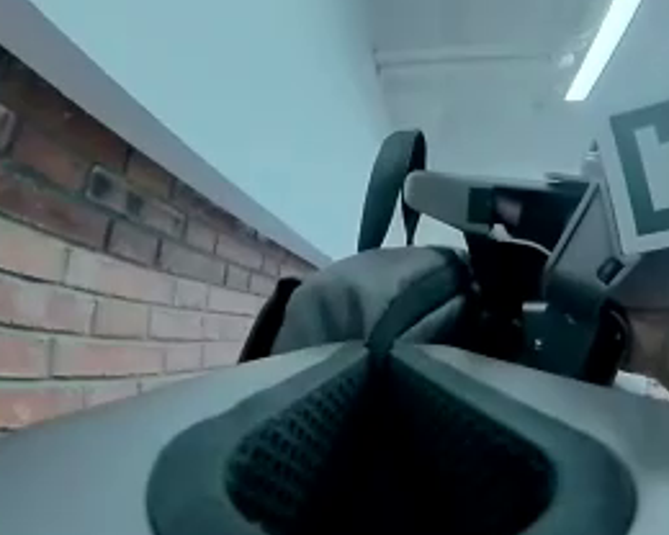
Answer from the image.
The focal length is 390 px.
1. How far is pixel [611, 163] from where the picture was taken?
12.9 cm
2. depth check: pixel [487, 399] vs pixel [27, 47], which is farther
pixel [27, 47]
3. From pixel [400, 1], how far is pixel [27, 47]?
216.5 cm
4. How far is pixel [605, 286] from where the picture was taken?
14.5 cm
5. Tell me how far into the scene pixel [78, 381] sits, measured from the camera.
49.9 cm
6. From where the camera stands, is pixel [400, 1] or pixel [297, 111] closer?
pixel [297, 111]
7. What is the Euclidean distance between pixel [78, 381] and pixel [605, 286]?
59.8 cm
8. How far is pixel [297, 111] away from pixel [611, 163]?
84.0 cm
